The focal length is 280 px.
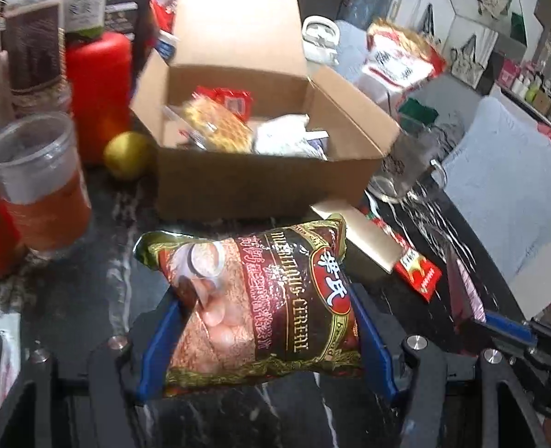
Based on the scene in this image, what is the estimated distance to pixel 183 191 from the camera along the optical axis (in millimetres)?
247

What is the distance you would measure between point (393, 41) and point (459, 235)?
36.6 cm

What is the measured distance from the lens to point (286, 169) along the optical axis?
10.08 inches

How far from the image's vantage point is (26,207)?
15.4cm

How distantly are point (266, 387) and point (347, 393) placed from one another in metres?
0.067

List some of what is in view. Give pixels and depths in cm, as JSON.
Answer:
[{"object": "brown cereal bag", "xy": [261, 305], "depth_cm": 8.9}, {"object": "yellow fruit", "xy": [127, 156], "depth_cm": 26.3}, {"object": "open cardboard box", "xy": [266, 181], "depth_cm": 26.3}, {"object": "red canister", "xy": [100, 84], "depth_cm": 22.8}]

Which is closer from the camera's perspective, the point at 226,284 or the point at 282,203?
the point at 226,284

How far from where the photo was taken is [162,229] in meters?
0.262

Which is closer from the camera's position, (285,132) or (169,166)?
(169,166)

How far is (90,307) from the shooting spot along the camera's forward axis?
0.616ft

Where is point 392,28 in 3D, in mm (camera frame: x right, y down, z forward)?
(228, -368, 410)

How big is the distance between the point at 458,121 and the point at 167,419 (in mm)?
2436

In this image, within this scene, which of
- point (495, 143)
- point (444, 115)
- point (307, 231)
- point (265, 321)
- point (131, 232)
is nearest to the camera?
point (265, 321)

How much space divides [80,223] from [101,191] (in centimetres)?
7.7

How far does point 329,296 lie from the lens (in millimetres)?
96

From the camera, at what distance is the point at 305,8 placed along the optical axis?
2893 mm

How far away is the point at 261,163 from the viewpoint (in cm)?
24.2

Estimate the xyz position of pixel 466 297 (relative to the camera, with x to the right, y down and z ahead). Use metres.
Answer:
(0.107, 0.042, 0.129)
